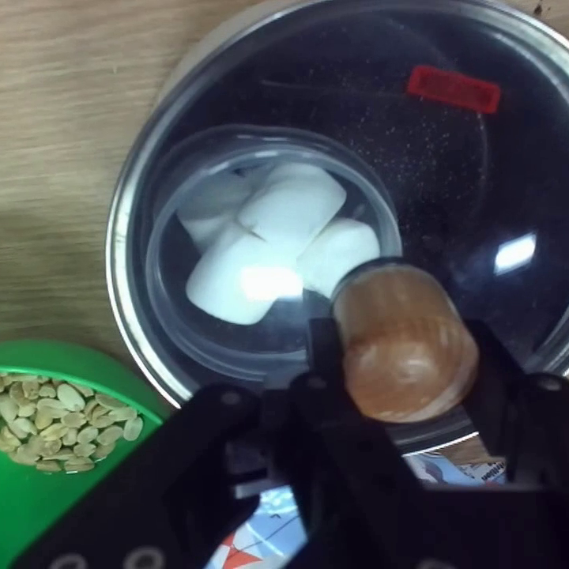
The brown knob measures 0.03 m across.
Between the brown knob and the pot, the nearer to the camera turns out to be the brown knob.
